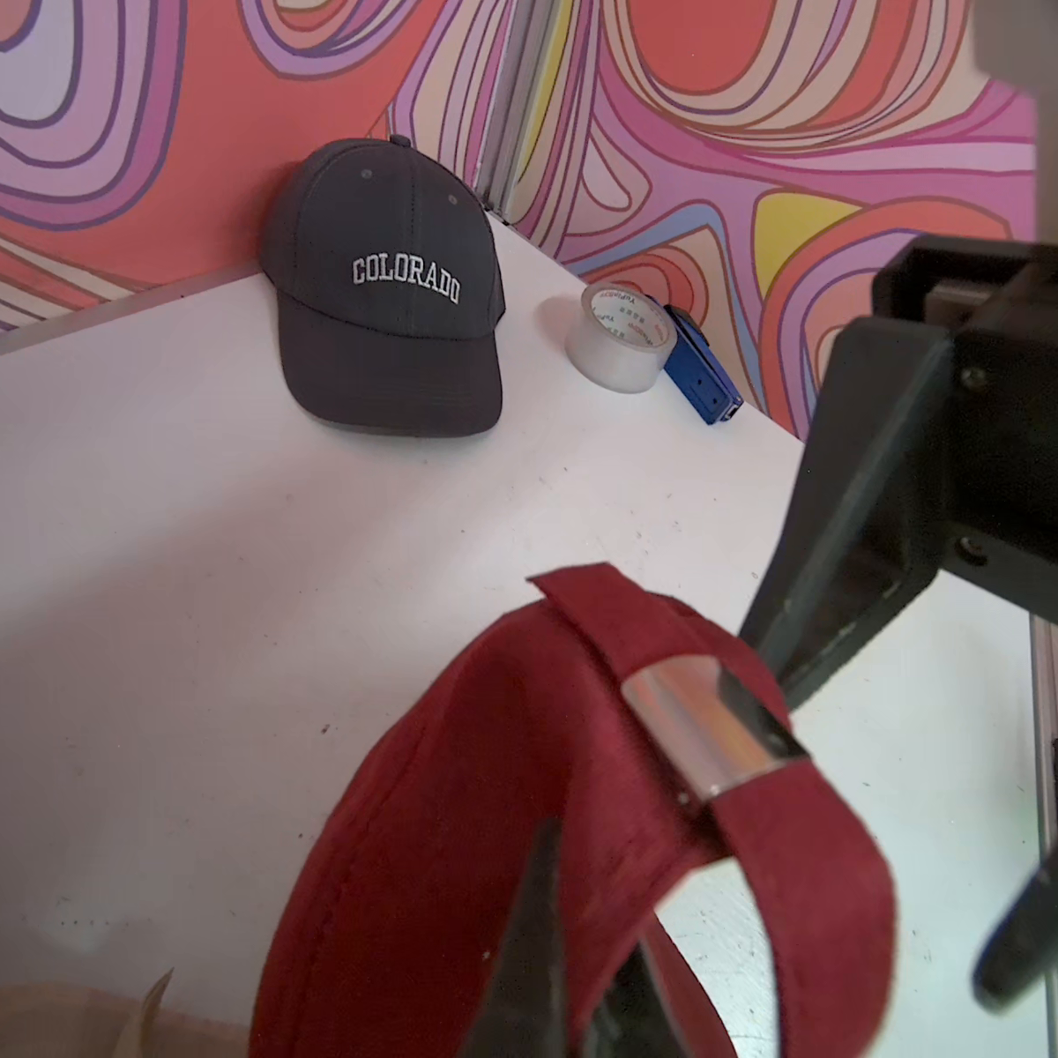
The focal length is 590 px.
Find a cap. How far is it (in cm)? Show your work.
Position in the image: (381, 270)
Edge pixels: (382, 140), (382, 431)
Size in the image = 431 - 140 = 291 px
Physical size ~ 20.6 cm
Depth = focal length * physical size / size in the image = 590 * 20.6 / 291 = 41.8 cm
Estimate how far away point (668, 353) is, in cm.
55.4
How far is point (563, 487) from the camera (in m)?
0.455
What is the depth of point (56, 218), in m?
0.379
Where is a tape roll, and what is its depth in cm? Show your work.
Position in the image: (622, 358)
Edge pixels: (579, 318), (664, 362)
Size in the image = sqrt((664 - 579)**2 + (362 - 318)**2) = 96 px
Physical size ~ 8.5 cm
Depth = focal length * physical size / size in the image = 590 * 8.5 / 96 = 52.2 cm
